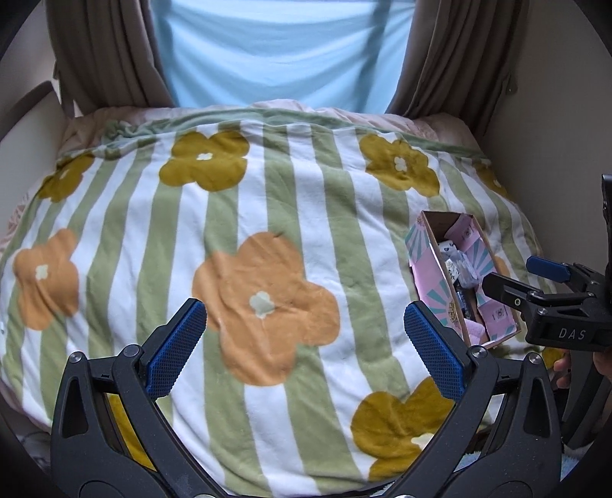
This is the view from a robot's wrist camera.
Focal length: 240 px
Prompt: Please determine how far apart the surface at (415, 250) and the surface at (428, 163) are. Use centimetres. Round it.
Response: 35 centimeters

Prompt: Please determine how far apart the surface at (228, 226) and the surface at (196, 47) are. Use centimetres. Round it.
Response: 86 centimeters

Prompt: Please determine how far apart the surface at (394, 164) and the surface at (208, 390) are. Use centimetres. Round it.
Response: 72 centimeters

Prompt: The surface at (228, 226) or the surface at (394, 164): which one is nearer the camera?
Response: the surface at (228, 226)

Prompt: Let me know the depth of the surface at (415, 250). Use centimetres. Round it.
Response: 49 centimeters

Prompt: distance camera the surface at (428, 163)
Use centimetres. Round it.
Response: 66 centimeters

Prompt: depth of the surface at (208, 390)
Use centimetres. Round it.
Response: 30 centimeters

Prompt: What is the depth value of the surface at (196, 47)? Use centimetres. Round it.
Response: 68 centimeters

